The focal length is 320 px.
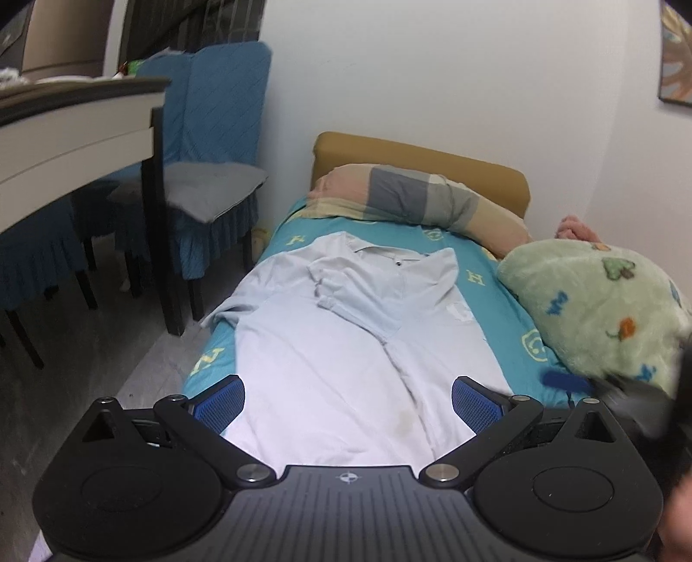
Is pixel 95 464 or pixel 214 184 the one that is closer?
pixel 95 464

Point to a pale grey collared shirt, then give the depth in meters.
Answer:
(346, 337), 0.428 meters

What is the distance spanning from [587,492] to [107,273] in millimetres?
1529

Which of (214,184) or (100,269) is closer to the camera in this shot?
(214,184)

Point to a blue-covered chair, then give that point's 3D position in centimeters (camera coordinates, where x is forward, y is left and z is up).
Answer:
[216,173], at (91.6, 42.4, 41.6)

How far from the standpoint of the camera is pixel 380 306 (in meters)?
0.50

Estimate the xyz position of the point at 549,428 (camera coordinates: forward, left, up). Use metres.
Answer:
(0.079, -0.061, -0.038)

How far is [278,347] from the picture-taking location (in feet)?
1.30

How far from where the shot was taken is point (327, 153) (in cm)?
103.1

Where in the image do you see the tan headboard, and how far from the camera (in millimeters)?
(424, 151), 1061 millimeters

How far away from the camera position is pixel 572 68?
802 mm

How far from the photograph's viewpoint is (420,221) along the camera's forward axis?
2.751ft

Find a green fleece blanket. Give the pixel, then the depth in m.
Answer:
(601, 303), 0.449 m

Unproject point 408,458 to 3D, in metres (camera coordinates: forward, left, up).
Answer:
(0.292, -0.059, -0.155)

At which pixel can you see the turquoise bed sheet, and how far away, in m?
(515, 320), 0.571 m

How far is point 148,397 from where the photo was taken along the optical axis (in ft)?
2.38

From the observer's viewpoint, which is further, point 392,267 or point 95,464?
point 392,267

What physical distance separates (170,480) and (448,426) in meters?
0.33

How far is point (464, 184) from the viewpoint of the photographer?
105.5cm

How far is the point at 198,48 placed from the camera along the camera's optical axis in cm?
101.9

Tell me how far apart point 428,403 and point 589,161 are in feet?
4.44

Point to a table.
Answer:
(74, 126)

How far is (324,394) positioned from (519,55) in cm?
135.7
